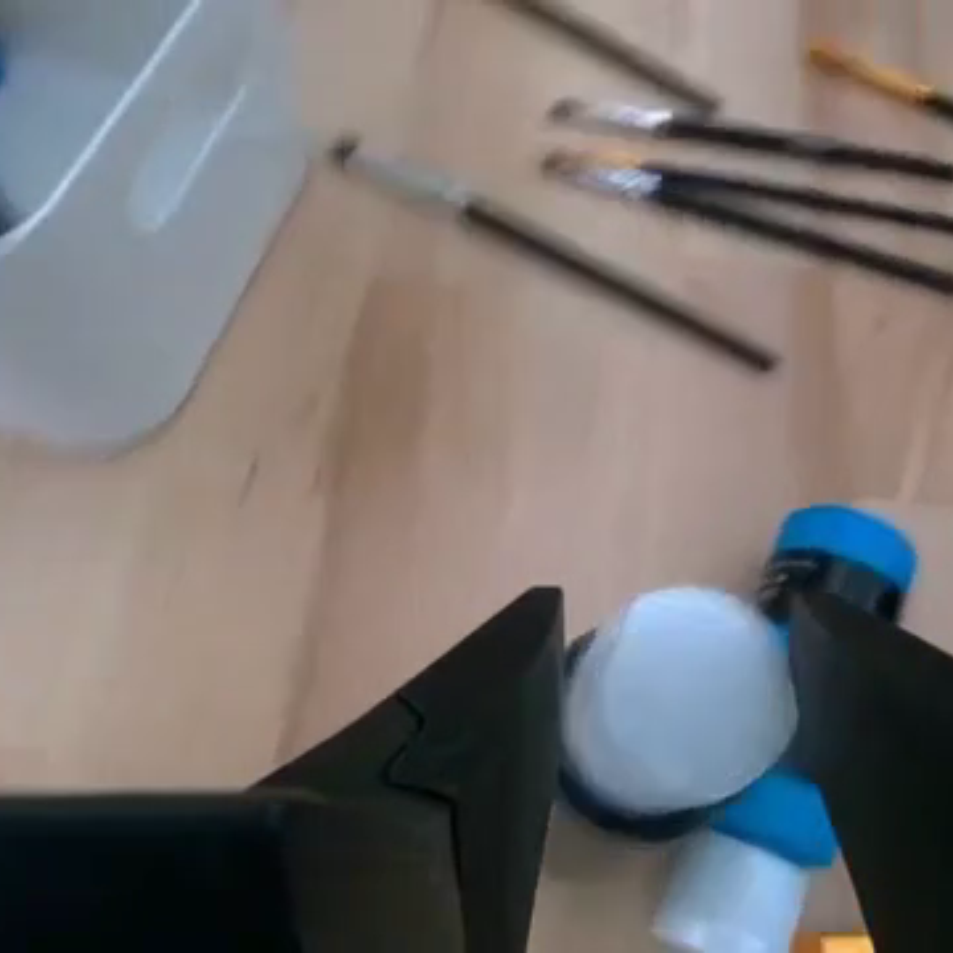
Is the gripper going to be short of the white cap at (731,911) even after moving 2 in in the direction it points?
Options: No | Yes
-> No
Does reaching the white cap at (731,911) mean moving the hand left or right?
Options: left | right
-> right
